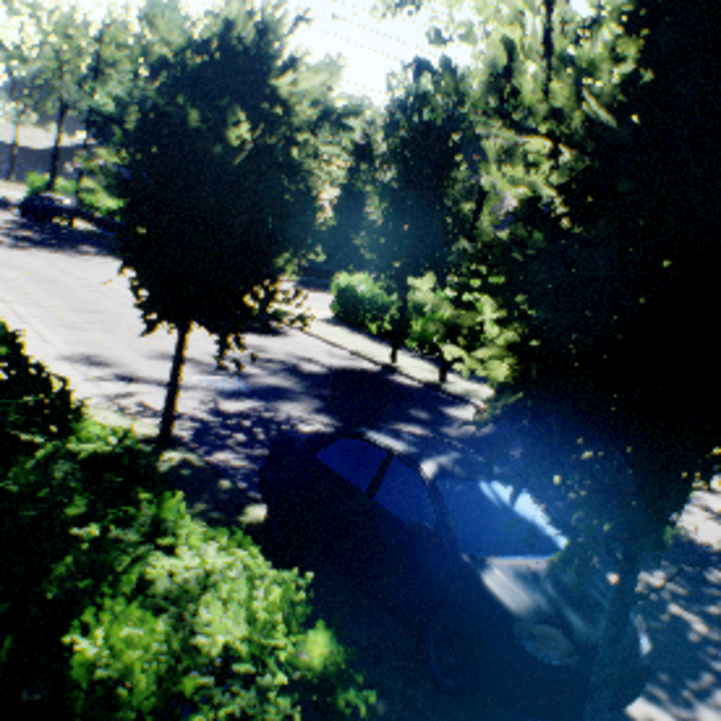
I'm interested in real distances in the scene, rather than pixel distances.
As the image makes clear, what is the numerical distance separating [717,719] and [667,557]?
4462 mm

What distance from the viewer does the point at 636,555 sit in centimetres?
559

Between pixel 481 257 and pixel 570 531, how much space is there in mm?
1946

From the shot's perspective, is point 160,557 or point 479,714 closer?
point 160,557

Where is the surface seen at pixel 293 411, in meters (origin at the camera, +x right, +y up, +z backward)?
(-1.21, -1.00, -16.48)

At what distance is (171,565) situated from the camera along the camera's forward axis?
5106 mm

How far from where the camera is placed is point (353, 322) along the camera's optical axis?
3109 centimetres

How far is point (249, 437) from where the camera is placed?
1417 centimetres

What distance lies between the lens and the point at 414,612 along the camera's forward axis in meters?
7.56

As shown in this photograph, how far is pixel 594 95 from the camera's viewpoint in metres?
4.97

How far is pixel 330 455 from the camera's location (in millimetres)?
9212

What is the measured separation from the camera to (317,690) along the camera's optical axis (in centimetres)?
425

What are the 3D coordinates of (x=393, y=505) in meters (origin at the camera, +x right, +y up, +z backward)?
(0.36, -1.42, -8.19)

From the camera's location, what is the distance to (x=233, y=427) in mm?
14567

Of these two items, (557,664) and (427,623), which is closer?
(557,664)

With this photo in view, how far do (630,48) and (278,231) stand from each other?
6240 millimetres

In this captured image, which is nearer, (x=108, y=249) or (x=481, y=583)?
(x=481, y=583)

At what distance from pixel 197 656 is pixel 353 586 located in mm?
4401

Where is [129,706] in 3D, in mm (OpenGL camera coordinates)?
(-1015, -1554, -3872)

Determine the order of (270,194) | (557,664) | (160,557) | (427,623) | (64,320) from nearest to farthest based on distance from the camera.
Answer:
(160,557), (557,664), (427,623), (270,194), (64,320)

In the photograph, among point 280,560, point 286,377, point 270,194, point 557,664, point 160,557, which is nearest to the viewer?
point 160,557

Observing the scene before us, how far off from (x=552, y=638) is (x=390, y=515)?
2024 mm

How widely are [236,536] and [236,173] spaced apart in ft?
20.5
